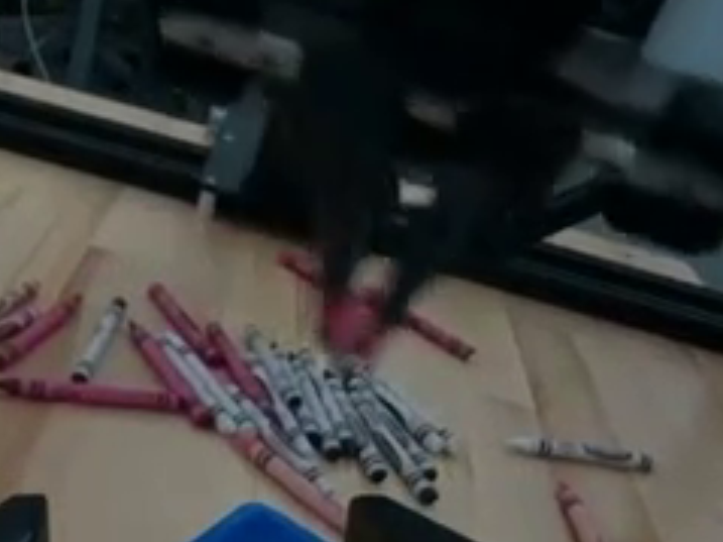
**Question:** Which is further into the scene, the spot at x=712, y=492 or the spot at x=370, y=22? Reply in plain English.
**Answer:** The spot at x=712, y=492 is the farther one.

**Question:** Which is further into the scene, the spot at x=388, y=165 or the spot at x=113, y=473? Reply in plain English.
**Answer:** The spot at x=113, y=473 is the farther one.

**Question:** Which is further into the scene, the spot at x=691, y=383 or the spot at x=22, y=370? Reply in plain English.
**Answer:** The spot at x=691, y=383 is the farther one.

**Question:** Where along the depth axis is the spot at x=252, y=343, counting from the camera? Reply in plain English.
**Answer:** I'd say 54.1 cm.

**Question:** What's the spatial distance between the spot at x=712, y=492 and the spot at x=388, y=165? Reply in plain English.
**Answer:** About 37.7 cm apart.

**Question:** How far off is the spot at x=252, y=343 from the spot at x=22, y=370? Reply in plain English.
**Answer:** ~13.6 cm

